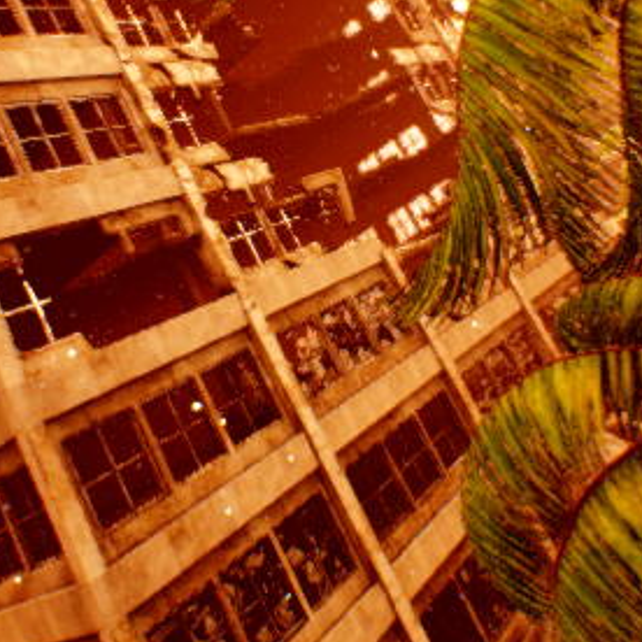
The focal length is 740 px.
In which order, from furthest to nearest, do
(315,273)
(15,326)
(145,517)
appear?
(15,326) > (315,273) > (145,517)

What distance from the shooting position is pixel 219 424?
1415 centimetres

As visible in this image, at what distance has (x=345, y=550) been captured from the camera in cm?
1519

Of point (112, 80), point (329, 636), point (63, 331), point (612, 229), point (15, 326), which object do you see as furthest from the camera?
point (612, 229)

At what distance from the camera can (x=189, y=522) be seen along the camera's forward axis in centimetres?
1299

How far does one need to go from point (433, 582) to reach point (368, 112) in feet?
65.6

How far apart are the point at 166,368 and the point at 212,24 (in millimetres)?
13496

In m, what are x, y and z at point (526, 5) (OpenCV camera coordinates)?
(1.21, -1.85, 4.08)

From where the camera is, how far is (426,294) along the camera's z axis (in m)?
4.25

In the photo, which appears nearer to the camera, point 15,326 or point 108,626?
point 108,626

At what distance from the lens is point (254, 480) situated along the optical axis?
46.3 feet

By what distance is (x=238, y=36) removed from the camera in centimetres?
2410

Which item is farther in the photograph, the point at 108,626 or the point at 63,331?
the point at 63,331

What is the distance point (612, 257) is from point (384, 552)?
35.9ft

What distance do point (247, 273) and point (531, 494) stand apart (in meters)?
12.3

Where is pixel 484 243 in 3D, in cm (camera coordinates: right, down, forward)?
(98, -49, 444)

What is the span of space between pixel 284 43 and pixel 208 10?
7.56 meters

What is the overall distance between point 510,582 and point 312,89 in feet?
105

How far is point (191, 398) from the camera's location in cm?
3202

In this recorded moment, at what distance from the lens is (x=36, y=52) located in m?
14.0

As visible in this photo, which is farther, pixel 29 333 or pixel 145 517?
pixel 29 333

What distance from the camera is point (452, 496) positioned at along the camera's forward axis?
17.6 m

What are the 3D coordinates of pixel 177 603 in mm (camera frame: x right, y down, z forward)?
(-2193, 4132, 12567)
